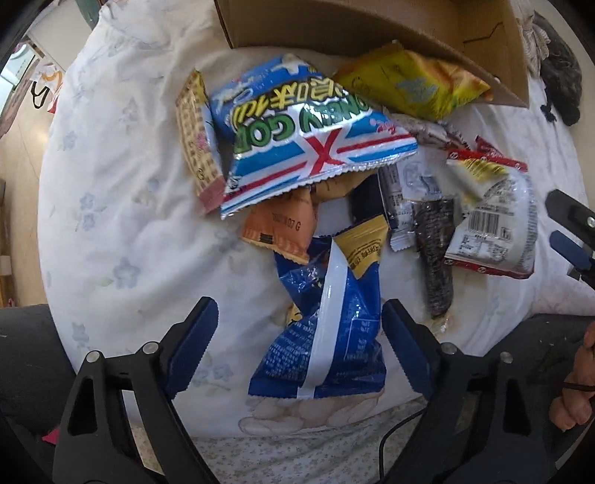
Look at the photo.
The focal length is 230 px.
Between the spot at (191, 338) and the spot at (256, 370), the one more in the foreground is the spot at (191, 338).
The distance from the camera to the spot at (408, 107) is 13 cm.
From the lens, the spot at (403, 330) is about 8 cm away.
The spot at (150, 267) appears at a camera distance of 12 cm.
